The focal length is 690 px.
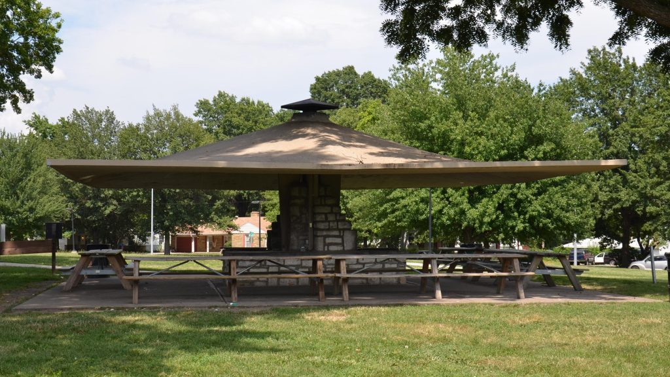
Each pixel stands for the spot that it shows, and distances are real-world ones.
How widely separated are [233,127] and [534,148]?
45.7m

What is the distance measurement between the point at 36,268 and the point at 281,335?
16640 millimetres

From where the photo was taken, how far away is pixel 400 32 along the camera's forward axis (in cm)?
1081

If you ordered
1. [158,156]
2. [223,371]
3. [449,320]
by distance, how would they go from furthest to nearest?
[158,156], [449,320], [223,371]

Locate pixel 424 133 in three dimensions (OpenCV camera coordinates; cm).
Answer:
(335, -205, 2575)

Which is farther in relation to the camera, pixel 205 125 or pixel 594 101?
pixel 205 125

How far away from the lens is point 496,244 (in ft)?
132

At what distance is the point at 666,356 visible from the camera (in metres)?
6.62

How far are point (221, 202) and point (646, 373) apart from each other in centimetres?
4943

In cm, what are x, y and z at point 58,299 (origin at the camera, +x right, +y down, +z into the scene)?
(-443, 178, 1102)

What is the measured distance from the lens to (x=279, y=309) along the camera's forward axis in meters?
9.88

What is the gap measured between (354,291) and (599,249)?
155 feet

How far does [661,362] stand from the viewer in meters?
6.36

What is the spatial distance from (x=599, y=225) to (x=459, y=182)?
3028 centimetres

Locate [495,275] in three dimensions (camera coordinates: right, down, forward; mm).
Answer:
(2560, 1392, 10945)

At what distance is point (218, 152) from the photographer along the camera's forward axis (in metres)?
13.0

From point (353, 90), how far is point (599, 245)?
27.8m

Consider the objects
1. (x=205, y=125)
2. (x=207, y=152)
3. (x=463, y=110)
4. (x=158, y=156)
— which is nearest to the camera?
(x=207, y=152)

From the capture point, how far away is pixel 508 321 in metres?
8.74

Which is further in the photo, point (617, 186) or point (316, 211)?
point (617, 186)

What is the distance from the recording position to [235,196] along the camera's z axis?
69.5 meters

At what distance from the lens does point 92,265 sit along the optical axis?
1590cm

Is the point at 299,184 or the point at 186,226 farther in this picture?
the point at 186,226
